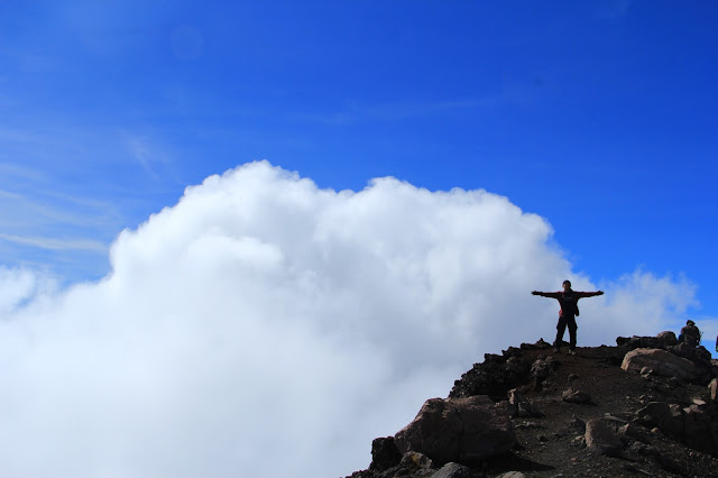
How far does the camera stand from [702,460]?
16.4 metres

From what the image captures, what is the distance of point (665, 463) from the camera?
50.6ft

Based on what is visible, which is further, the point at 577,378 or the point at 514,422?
the point at 577,378

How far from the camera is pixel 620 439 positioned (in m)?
16.3

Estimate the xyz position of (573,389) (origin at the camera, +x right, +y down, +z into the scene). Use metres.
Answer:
(7.06, 4.96, 20.31)

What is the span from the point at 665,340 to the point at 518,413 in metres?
10.8

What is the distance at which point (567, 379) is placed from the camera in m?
21.6

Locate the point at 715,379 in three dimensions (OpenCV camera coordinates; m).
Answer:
(11.74, 4.64, 20.38)

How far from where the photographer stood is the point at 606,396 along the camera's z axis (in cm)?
2019

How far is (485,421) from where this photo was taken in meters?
15.9

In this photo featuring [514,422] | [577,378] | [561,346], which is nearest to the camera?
[514,422]

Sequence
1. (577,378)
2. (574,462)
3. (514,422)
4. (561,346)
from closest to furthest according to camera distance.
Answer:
1. (574,462)
2. (514,422)
3. (577,378)
4. (561,346)

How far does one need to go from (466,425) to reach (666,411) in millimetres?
6708

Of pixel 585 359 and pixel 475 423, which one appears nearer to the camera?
pixel 475 423

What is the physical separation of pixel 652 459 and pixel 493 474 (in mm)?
4258

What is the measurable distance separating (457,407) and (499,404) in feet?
11.7

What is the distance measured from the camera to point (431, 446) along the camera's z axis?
608 inches

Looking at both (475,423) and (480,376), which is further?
(480,376)

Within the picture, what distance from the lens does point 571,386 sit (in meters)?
21.1

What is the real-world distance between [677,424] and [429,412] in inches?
301

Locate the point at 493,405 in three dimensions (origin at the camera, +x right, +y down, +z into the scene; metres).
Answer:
(3.71, 4.62, 17.12)

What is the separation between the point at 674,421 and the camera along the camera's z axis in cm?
1773

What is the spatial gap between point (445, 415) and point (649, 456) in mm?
5224
